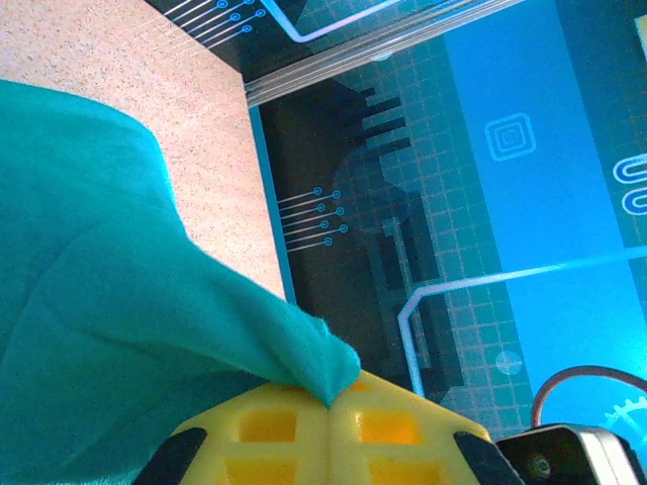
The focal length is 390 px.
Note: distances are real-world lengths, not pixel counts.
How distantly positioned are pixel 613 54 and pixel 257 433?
0.85 metres

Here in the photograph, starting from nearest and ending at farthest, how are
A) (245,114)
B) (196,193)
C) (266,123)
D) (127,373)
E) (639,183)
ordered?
(127,373) < (196,193) < (639,183) < (245,114) < (266,123)

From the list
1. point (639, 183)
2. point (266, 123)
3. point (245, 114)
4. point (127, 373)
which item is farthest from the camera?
point (266, 123)

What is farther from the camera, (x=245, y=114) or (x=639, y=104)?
(x=245, y=114)

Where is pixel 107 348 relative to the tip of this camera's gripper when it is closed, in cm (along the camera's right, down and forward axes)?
(-5.3, -0.9, 0.0)

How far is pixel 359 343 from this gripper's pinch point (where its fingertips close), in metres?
0.72

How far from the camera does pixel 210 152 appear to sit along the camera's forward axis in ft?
2.14

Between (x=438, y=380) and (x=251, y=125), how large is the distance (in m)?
0.65

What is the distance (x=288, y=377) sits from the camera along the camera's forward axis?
0.07m

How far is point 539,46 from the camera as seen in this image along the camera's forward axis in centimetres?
69.6

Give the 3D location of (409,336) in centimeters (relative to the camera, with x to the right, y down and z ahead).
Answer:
(16.7, 18.4, 75.9)

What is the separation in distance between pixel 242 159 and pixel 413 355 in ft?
1.64

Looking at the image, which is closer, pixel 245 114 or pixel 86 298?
pixel 86 298

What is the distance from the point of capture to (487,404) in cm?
70.7

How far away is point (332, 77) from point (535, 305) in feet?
1.97

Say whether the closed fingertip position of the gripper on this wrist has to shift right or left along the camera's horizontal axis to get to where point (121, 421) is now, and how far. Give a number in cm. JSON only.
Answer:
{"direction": "left", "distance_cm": 5.1}

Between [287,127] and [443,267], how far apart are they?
0.45m

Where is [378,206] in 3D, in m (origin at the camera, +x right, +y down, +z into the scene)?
(0.110, -0.071, 0.790)

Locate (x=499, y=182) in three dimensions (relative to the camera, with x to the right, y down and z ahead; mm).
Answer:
(321, -108, 712)

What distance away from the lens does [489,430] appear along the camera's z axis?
2.313 ft

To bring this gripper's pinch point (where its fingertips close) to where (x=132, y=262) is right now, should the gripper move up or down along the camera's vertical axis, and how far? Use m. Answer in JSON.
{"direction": "up", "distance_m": 0.030}

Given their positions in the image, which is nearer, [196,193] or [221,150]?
[196,193]

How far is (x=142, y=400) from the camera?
0.313ft

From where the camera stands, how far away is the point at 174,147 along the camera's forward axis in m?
0.56

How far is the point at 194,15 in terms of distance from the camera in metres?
0.63

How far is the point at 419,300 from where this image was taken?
2.482ft

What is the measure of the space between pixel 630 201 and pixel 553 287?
7.21 inches
